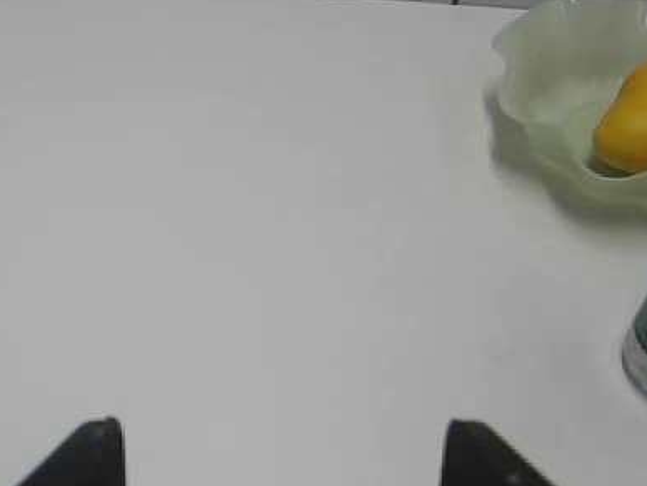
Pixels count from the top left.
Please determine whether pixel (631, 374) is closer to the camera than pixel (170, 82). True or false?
True.
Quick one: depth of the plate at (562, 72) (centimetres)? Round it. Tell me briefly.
63 centimetres from the camera.
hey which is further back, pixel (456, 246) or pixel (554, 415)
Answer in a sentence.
I think pixel (456, 246).
